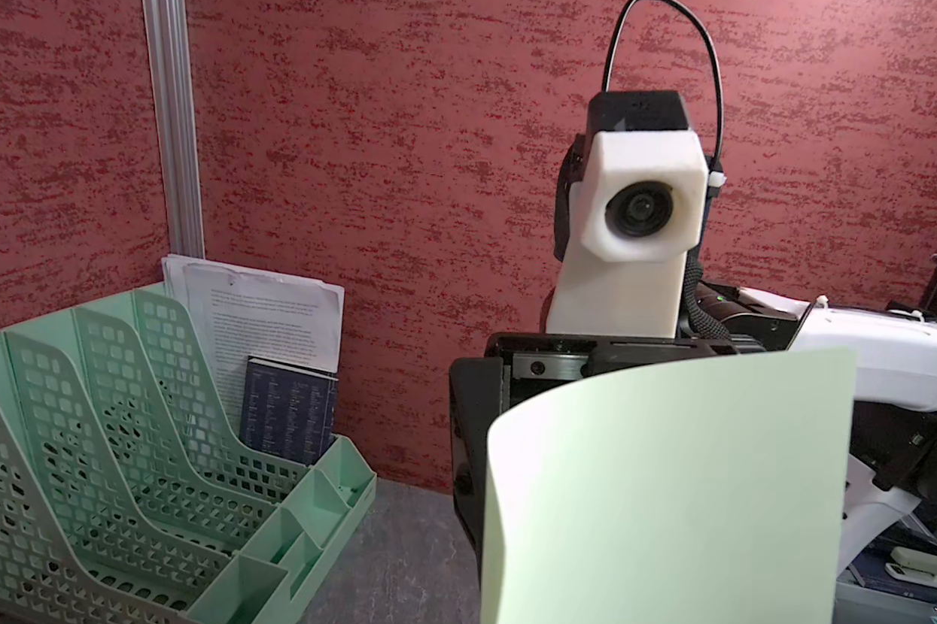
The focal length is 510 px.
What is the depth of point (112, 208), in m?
0.627
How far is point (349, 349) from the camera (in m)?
0.797
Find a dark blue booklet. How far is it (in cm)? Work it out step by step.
Location: (287, 410)
Opposite edges: (276, 456), (297, 365)
Size in the image = √((297 - 276)² + (456 - 365)²) = 93 px
Actual size ≈ 12.8 cm
Distance = focal length · actual size / size in the image = 510 · 12.8 / 93 = 70.2 cm
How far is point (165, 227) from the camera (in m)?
0.721
